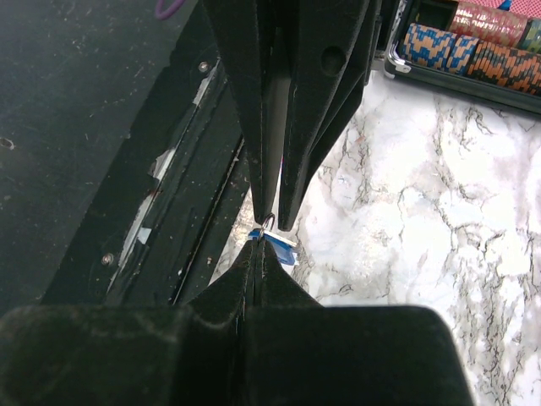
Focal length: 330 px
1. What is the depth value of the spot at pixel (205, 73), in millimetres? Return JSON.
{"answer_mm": 388}
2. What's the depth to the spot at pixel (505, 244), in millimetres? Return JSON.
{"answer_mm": 309}
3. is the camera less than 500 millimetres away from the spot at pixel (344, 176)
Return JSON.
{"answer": true}
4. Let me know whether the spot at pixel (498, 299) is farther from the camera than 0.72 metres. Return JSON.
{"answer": false}
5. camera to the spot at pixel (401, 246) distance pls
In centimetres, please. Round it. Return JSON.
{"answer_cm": 32}
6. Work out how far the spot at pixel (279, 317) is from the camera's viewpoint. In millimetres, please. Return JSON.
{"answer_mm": 34}
